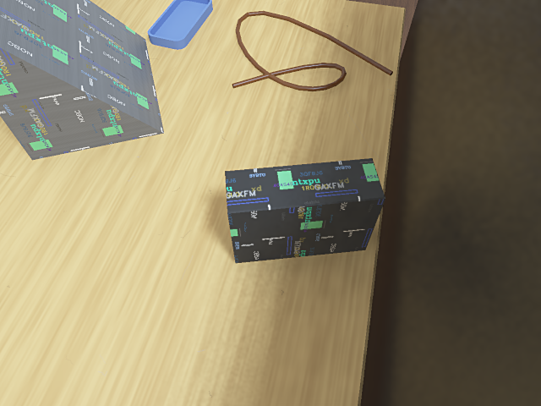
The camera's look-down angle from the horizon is 56 deg.
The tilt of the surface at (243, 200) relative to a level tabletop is 0 deg.
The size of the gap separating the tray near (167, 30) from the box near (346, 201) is 23.5 cm.
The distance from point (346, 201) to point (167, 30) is 33.1 cm.
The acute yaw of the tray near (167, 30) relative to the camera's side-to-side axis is 71 deg.
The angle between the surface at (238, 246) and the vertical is 0 deg.
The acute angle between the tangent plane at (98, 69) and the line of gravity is 39 deg.
